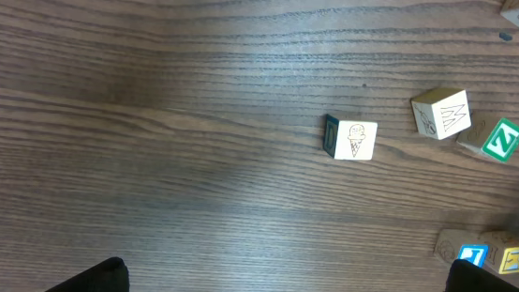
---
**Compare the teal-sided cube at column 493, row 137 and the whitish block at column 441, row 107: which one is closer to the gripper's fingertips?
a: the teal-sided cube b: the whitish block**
b

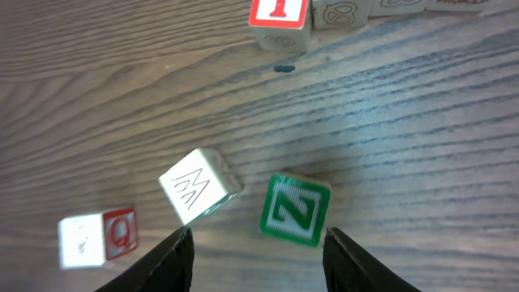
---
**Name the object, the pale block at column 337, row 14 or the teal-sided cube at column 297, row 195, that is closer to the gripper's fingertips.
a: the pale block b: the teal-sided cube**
b

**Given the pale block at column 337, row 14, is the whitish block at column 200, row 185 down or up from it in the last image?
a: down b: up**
a

